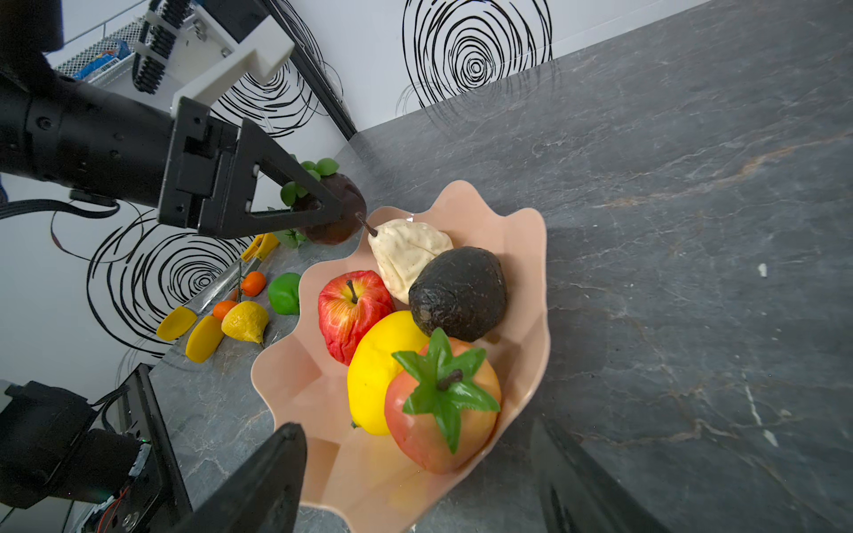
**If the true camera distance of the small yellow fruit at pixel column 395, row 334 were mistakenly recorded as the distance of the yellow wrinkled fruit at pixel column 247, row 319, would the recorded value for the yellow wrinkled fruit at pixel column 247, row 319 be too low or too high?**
too low

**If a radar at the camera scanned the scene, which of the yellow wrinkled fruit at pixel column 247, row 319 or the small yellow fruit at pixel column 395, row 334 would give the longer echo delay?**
the yellow wrinkled fruit

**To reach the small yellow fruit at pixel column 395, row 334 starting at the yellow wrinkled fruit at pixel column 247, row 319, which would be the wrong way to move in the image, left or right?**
left

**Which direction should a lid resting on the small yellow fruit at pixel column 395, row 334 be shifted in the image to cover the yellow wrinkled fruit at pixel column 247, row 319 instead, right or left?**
left

